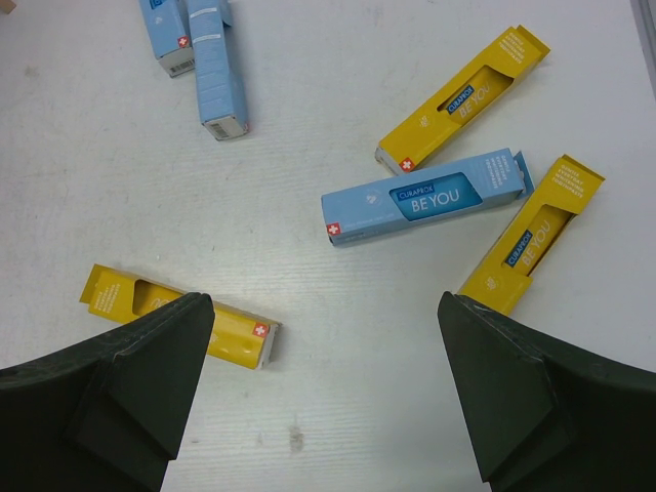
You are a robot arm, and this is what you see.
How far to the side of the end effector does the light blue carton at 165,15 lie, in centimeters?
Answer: 15.5 centimeters left.
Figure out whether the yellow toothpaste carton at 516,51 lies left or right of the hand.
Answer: Right.
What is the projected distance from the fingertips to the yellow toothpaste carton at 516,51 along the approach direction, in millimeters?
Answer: Roughly 260 millimeters.
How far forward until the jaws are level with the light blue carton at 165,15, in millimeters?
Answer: Roughly 344 millimeters.
